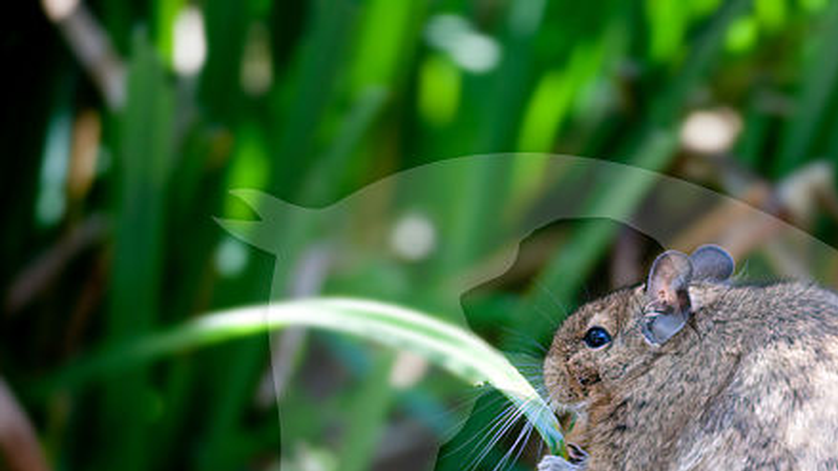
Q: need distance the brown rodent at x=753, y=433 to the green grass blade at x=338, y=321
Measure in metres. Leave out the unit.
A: 0.148
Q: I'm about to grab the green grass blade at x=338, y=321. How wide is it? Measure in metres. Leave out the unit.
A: 0.010
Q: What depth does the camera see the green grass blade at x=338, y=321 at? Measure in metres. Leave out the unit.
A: 0.475
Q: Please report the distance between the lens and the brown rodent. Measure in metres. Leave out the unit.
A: 0.386
